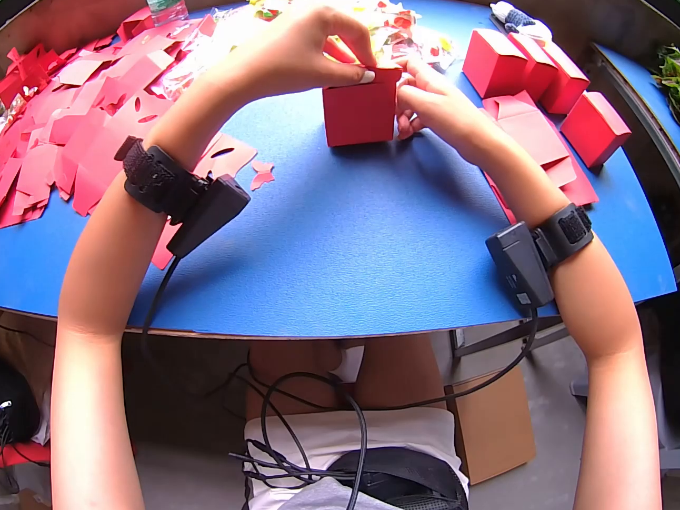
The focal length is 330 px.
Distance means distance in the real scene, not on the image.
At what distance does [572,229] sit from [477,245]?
88mm

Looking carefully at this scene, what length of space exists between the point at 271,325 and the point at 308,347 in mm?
362

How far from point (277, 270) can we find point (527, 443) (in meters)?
1.128

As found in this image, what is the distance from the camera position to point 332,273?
262 mm

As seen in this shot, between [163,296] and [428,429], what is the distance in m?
0.451

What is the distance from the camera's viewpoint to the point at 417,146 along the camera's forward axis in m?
0.314

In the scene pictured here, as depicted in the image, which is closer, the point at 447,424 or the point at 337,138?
the point at 337,138

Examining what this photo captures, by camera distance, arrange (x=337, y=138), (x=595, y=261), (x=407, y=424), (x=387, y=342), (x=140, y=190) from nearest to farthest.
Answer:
(x=140, y=190), (x=595, y=261), (x=337, y=138), (x=407, y=424), (x=387, y=342)

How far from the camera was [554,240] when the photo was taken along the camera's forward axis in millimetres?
221

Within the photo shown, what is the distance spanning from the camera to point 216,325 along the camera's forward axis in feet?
0.805

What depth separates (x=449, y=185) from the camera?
297 millimetres

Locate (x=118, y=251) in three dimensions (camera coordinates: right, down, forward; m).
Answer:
(-0.148, 0.000, 0.181)

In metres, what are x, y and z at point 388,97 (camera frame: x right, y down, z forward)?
(0.044, -0.140, 0.263)

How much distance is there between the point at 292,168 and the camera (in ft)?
0.993

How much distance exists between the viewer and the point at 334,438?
45.0cm

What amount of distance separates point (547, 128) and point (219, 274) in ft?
1.215

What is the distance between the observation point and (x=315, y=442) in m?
0.444

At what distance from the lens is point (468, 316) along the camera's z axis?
0.247 meters

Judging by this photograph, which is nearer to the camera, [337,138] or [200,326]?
[200,326]

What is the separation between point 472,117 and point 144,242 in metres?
0.267

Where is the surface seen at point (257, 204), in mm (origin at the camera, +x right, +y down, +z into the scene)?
(-75, -46, 287)

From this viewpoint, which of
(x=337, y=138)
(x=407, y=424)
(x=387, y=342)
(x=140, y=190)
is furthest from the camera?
(x=387, y=342)
